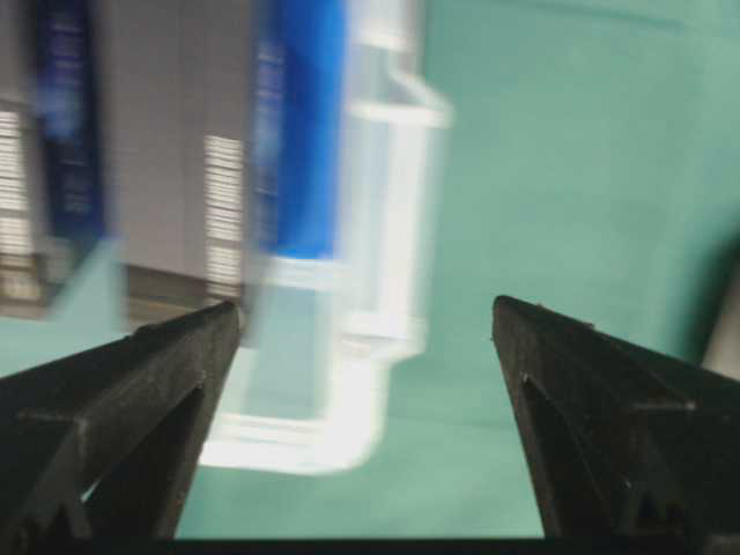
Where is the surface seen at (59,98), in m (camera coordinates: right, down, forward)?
(-0.110, -0.068, 0.269)

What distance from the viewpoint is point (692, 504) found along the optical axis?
79mm

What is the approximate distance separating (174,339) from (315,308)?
240 millimetres

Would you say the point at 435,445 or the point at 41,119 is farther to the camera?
the point at 435,445

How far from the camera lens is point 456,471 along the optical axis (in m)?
0.47

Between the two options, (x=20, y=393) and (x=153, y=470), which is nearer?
(x=20, y=393)

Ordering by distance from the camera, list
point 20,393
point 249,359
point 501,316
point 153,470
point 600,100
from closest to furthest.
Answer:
point 20,393
point 153,470
point 501,316
point 249,359
point 600,100

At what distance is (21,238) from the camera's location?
0.28 m

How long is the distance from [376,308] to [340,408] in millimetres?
42

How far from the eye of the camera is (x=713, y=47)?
1.178 ft

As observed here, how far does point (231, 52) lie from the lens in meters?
0.25

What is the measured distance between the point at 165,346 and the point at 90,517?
28 mm

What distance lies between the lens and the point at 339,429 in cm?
26.5

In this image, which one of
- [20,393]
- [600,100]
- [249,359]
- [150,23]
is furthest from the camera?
[600,100]

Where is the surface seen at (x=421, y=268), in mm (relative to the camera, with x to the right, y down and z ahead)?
(31, -10, 411)

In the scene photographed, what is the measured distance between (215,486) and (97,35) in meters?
0.31

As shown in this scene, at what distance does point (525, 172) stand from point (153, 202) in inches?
7.81

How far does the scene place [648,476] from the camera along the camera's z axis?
0.294 feet

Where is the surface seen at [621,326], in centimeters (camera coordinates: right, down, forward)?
(14.5, 2.2, 42.7)

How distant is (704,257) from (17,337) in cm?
34.5

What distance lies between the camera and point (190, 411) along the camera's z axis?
135 millimetres

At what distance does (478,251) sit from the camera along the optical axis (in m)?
0.41

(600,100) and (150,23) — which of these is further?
(600,100)
